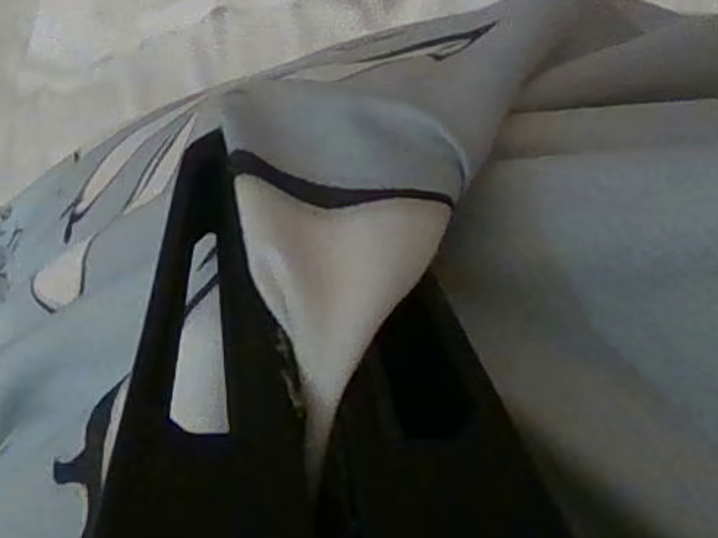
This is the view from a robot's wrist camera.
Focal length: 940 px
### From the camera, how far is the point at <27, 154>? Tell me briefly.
Approximately 101.8 cm.

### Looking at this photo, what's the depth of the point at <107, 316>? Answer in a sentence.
It's 17.0 cm away.

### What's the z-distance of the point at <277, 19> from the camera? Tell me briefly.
Depth: 96.6 cm.

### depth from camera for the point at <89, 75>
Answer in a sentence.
It's roughly 106.9 cm from the lens.

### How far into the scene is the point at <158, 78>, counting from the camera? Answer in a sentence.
Its depth is about 99.3 cm.

